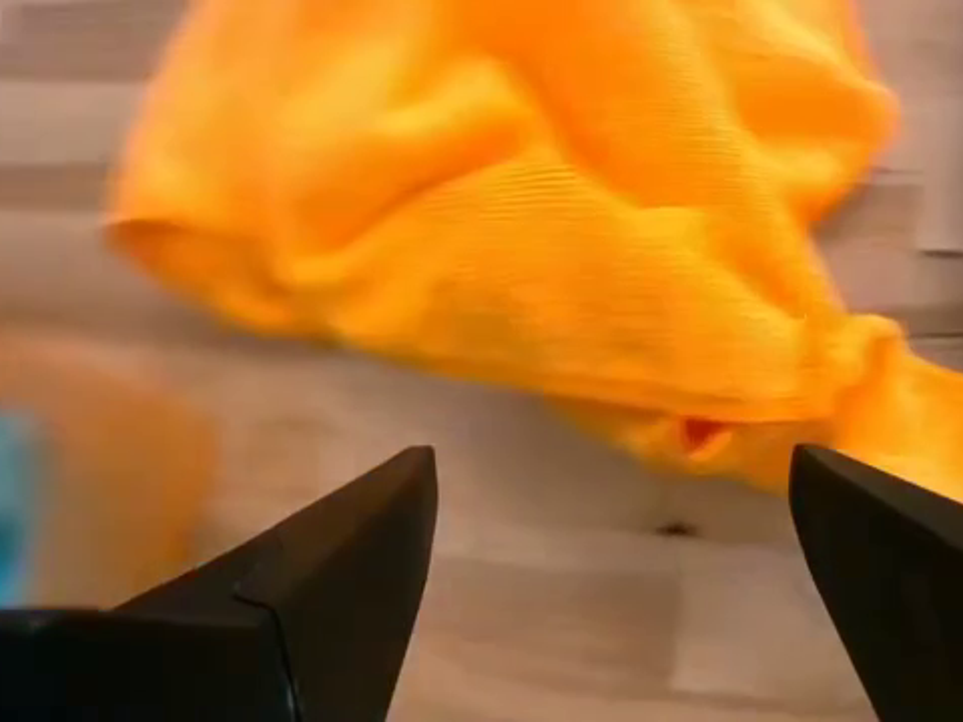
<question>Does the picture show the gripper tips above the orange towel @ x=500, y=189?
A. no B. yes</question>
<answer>A</answer>
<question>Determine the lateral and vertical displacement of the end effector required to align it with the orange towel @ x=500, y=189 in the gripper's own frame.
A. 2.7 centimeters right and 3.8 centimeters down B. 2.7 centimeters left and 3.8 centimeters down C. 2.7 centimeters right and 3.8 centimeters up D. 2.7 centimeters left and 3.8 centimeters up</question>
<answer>D</answer>
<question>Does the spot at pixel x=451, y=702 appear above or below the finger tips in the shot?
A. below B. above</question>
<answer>A</answer>
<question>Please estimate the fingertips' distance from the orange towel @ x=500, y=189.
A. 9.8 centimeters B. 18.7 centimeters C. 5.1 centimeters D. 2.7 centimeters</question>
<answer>A</answer>
